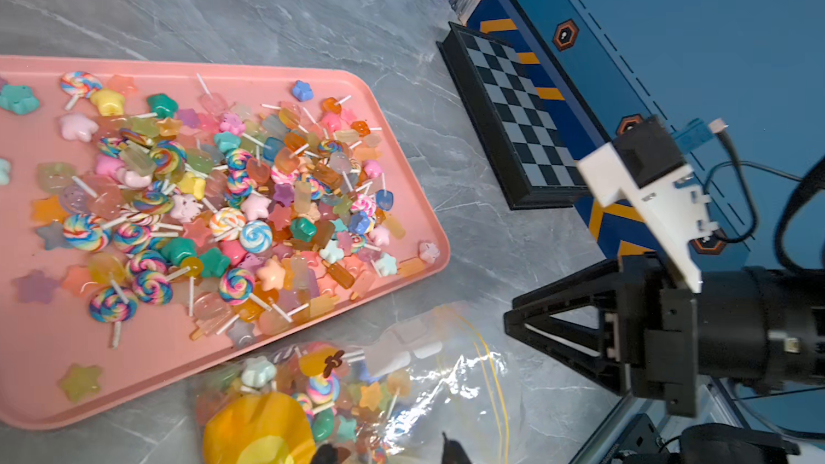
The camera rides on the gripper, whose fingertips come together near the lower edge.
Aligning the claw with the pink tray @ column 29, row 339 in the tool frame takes 8.8 inches left and 2.3 inches down.
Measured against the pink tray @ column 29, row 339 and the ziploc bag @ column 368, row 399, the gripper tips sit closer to the ziploc bag.
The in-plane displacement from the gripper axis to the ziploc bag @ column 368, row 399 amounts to 0.6 inches left and 3.9 inches down.
